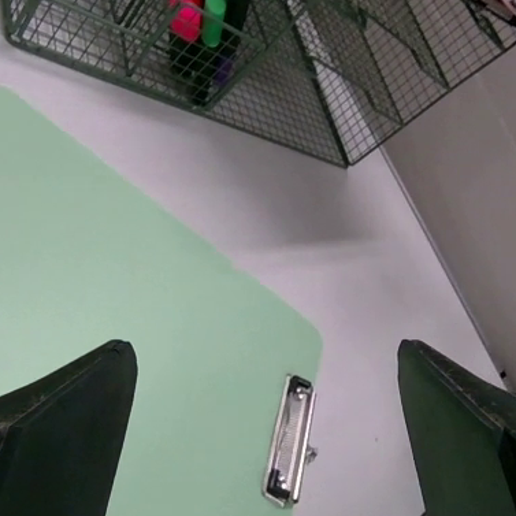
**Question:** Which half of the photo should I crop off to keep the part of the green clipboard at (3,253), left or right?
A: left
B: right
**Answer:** B

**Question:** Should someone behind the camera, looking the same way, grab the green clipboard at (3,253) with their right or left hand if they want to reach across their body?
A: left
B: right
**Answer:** B

